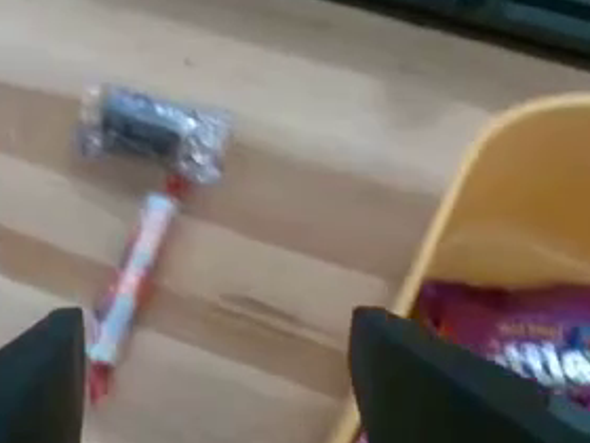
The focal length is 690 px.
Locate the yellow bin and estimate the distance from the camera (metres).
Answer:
(572, 178), 0.219 metres

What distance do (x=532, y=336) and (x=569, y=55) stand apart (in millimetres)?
108

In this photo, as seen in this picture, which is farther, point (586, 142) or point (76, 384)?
point (586, 142)

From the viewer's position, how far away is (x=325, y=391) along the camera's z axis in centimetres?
24.6

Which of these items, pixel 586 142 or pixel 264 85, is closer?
pixel 586 142

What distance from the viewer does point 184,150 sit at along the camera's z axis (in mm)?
246

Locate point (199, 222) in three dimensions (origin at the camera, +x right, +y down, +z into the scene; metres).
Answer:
(-0.036, 0.000, 0.253)

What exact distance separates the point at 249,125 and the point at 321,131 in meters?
0.027

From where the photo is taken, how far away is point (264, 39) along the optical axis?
269 mm

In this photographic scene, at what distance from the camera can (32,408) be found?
0.236ft

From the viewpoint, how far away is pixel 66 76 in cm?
25.9

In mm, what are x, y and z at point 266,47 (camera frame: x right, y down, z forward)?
(-12, -68, 268)

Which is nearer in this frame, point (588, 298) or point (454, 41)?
point (588, 298)

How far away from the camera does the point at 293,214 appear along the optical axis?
0.257 meters

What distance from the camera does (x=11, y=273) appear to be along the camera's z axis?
0.243 meters

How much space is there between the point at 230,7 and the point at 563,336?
0.167m

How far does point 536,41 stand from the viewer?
273mm

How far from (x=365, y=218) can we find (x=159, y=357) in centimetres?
9.0
